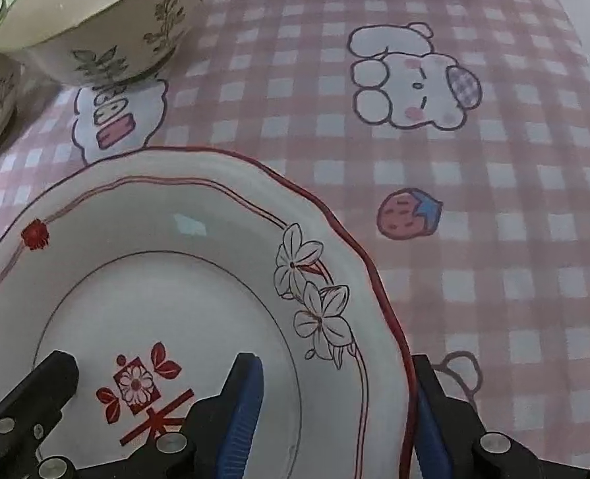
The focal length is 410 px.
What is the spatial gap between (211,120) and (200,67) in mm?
44

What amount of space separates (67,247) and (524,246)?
17.5 centimetres

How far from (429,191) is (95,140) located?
168 millimetres

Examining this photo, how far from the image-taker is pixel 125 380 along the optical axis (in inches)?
5.19

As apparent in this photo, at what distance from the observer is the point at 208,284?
5.39 inches

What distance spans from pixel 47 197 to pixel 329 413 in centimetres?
12.8

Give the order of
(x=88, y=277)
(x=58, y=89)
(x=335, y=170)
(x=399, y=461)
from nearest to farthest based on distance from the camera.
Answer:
(x=399, y=461)
(x=88, y=277)
(x=335, y=170)
(x=58, y=89)

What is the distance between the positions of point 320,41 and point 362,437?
18.8cm

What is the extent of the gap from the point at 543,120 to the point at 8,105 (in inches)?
11.66

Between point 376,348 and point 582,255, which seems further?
point 582,255

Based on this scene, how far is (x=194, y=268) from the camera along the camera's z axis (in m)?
0.14

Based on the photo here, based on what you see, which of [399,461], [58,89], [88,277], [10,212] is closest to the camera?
[399,461]

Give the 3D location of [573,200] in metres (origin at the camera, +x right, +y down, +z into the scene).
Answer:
(0.117, -0.018, 0.142)

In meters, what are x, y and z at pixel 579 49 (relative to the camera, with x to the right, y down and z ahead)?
(0.164, -0.117, 0.177)

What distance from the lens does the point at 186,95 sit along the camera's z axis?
0.20 m

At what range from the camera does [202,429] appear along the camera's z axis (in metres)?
0.08

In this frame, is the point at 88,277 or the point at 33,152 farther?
the point at 33,152

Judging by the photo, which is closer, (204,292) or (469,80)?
(204,292)

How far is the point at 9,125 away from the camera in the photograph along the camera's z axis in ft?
0.72

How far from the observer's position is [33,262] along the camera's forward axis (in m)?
0.14

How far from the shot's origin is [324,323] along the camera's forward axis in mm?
111

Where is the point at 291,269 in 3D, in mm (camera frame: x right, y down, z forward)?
(-1, 9, 119)

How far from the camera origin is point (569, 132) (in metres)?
0.16
